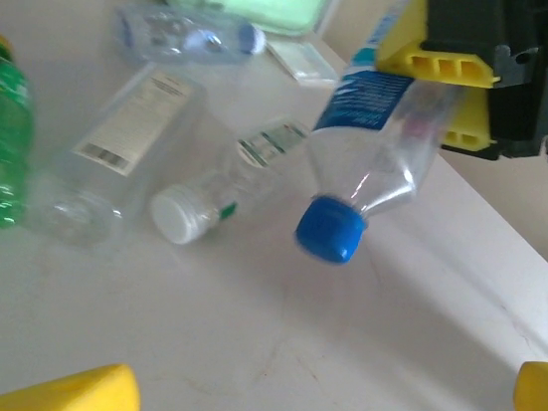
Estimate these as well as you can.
The blue cap at (x=330, y=229) wider than 0.06 meters? True or false?
false
the move from the blue-capped bottle at (x=374, y=139) to the green bottle at (x=16, y=111) in camera left/right, up/down, forward/back?
0.213 meters to the left, 0.033 meters up and 0.060 meters forward
In the photo, does the green bottle at (x=16, y=111) lie right or left of the blue cap at (x=330, y=229)?
left
